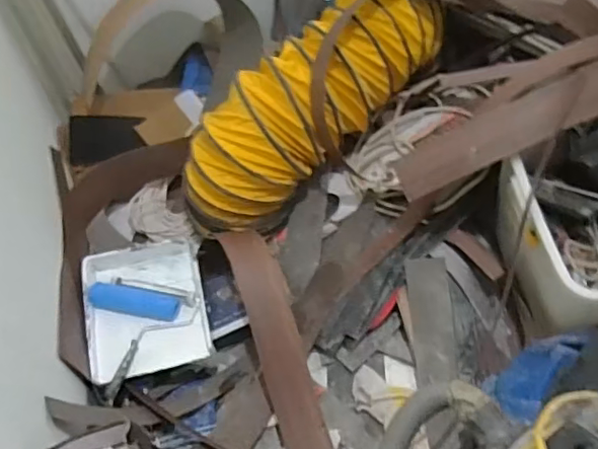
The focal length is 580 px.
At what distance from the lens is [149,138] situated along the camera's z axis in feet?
6.35

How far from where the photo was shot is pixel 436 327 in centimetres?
146.4

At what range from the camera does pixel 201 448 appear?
1368mm

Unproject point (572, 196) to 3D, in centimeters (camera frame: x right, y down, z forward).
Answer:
(68.8, -7.1, 144.5)

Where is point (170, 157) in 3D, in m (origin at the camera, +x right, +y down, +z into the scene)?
(-0.424, -0.222, 1.950)

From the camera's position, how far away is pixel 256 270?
1.44 metres

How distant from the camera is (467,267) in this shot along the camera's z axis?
1.53 meters

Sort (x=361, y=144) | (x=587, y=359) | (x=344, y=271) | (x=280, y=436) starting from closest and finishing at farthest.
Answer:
(x=587, y=359), (x=280, y=436), (x=344, y=271), (x=361, y=144)

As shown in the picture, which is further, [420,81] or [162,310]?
[420,81]

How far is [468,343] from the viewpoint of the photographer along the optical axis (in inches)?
57.78

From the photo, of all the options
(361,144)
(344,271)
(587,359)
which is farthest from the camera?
(361,144)

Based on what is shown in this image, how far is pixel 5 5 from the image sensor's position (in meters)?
1.57

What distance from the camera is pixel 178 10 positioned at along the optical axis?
2.05m

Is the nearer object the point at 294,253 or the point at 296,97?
the point at 296,97

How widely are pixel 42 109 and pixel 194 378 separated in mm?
865

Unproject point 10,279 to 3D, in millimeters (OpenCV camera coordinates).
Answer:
(-701, 133, 1457)

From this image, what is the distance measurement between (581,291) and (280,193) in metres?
0.75

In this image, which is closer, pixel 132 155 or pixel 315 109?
pixel 315 109

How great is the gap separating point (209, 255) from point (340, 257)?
1.179 ft

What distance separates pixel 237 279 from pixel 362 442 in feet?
1.60

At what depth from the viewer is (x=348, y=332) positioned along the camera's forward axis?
1509mm

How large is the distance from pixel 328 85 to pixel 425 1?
395mm

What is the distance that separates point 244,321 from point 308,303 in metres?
0.20
